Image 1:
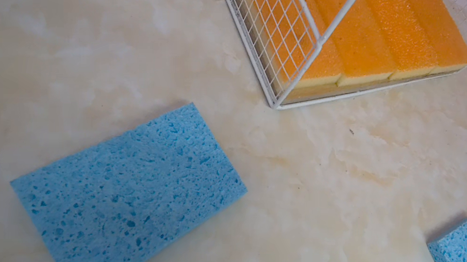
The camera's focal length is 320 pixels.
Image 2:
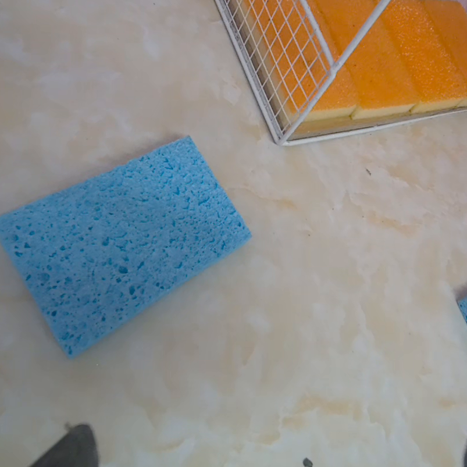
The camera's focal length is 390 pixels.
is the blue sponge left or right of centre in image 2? left
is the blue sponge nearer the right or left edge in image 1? left
